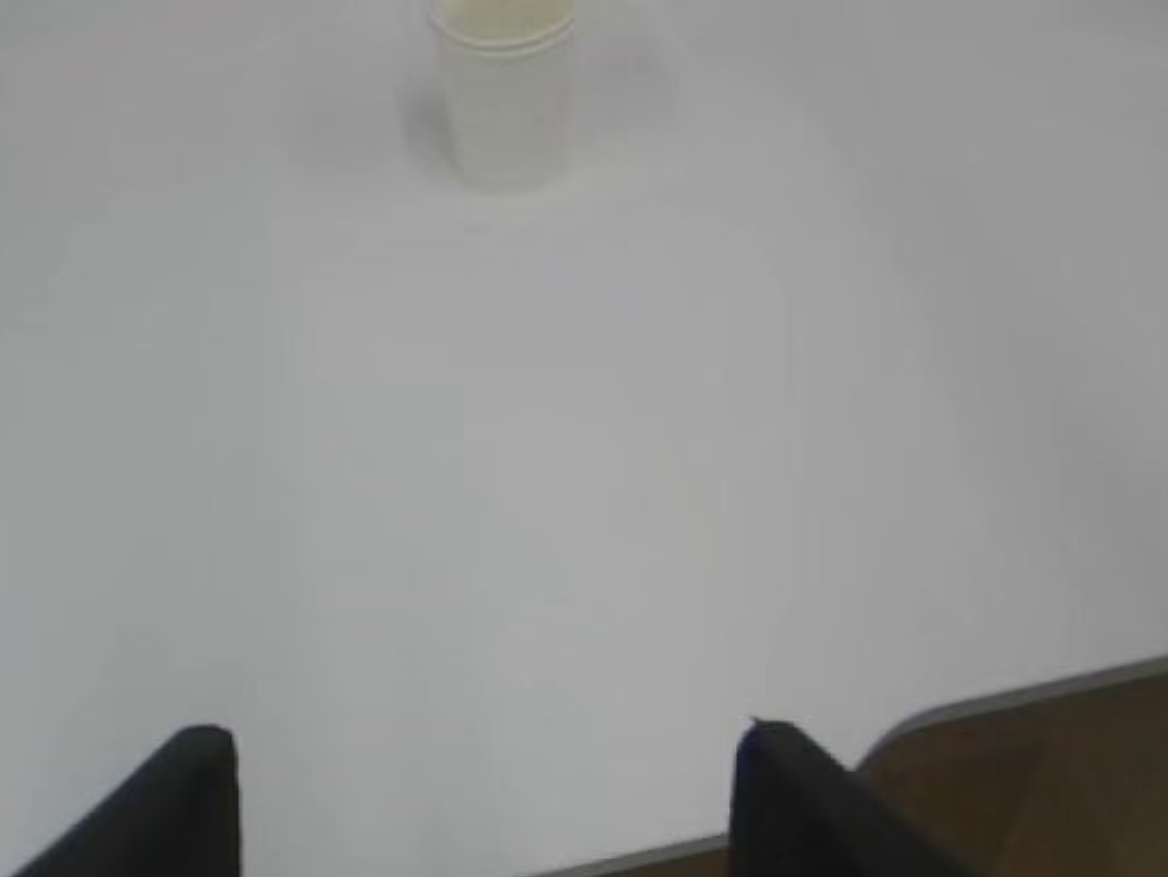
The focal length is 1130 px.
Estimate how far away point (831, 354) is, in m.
0.454
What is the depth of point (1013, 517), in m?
0.407
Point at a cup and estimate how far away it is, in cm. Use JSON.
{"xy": [505, 51], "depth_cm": 45.4}
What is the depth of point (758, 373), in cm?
45.2
